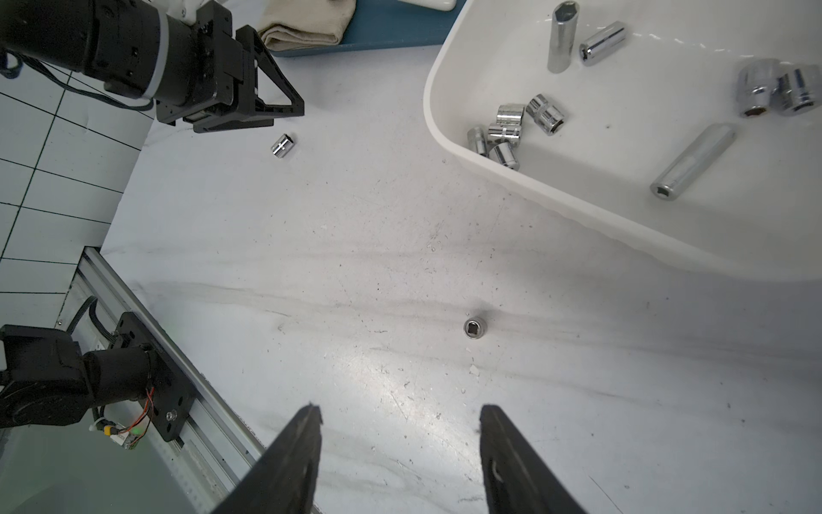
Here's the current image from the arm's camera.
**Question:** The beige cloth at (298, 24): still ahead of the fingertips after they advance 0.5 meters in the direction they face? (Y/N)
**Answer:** N

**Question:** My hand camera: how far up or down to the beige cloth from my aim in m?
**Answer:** Up by 0.167 meters

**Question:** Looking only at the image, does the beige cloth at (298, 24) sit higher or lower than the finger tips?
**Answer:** Higher

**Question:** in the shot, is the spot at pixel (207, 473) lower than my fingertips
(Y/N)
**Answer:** Y

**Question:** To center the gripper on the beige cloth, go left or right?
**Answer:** Left

